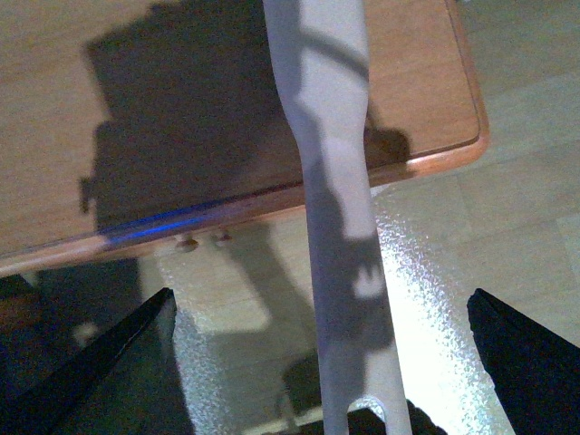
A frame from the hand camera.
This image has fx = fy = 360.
Operator: If a robot sorting these two by position mixed up its rule and ordered them right-to-left instead of left-to-right, which comes first, the wooden nightstand at [137, 90] or the pale brush handle at [330, 181]?
Options: the pale brush handle | the wooden nightstand
Robot: the pale brush handle
Operator: If a robot wrongly reported which side of the wooden nightstand at [137, 90] the pale brush handle at [330, 181] is on, what did it report, left or right?
Options: left | right
Robot: left
Operator: Scanning the photo bottom row first and moving up, which gets encountered earlier, the wooden nightstand at [137, 90] or the pale brush handle at [330, 181]?
Options: the pale brush handle | the wooden nightstand
Robot: the pale brush handle
Operator: Suppose the gripper picks items starting from the bottom of the frame and working up. Which of the wooden nightstand at [137, 90] or the pale brush handle at [330, 181] does it pick second?
Options: the pale brush handle | the wooden nightstand
Robot: the wooden nightstand
Operator: Suppose the pale brush handle at [330, 181] and the wooden nightstand at [137, 90] were shifted, keeping their distances from the camera, so it looked straight through both. Which would be at the back, the wooden nightstand at [137, 90] or the pale brush handle at [330, 181]?
Options: the pale brush handle | the wooden nightstand
Robot: the wooden nightstand
